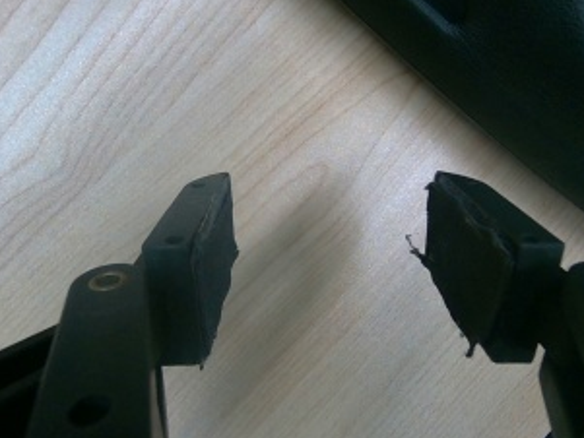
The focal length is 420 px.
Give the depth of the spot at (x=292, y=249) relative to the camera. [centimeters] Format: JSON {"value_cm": 13.9}
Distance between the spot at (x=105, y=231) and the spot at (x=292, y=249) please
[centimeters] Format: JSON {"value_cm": 5.9}
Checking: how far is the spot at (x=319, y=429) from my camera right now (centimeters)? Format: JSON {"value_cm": 14.2}
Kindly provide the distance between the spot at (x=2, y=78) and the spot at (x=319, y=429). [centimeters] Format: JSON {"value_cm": 14.9}
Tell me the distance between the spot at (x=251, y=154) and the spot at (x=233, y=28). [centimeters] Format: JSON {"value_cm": 4.0}
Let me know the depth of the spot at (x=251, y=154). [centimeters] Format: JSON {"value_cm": 13.6}
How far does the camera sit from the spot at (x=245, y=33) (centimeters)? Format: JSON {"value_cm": 13.4}
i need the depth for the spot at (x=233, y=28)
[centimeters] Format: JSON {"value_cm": 13.3}
